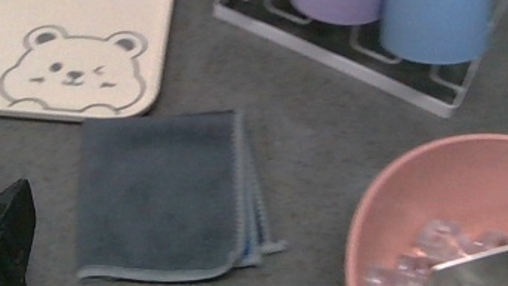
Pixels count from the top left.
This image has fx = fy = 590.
What advance is still needed to bring the fingertips level with the pink bowl seen at <462, 178>? -> 0.193 m.
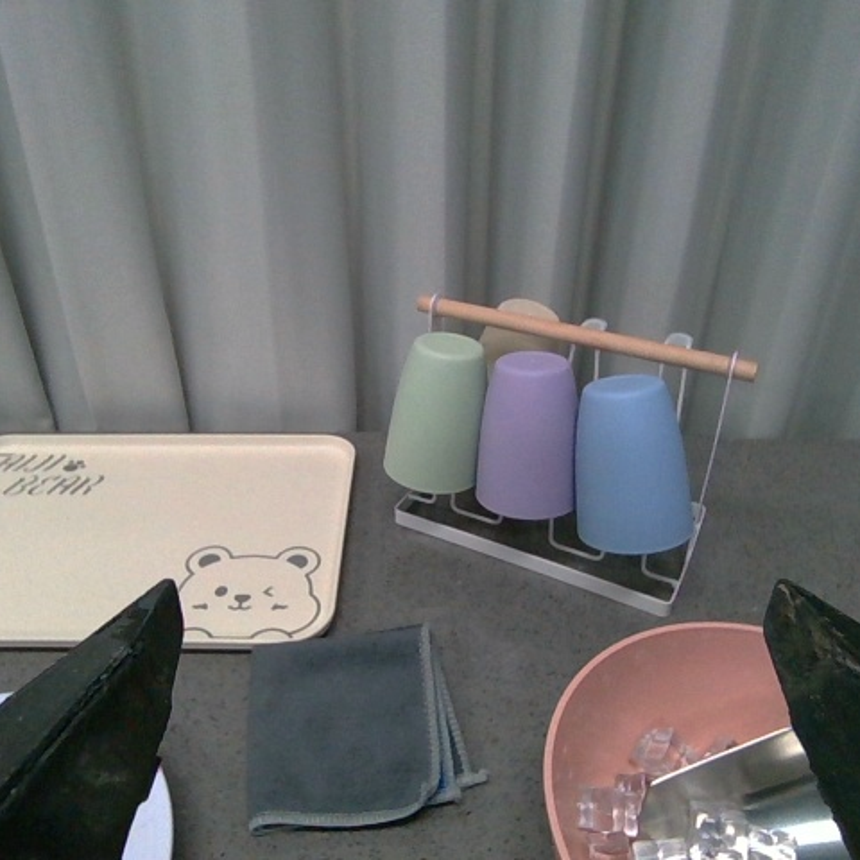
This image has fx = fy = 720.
What advance is still needed to bring the fingertips level with the pink bowl seen at <699, 679>? -> 0.188 m.
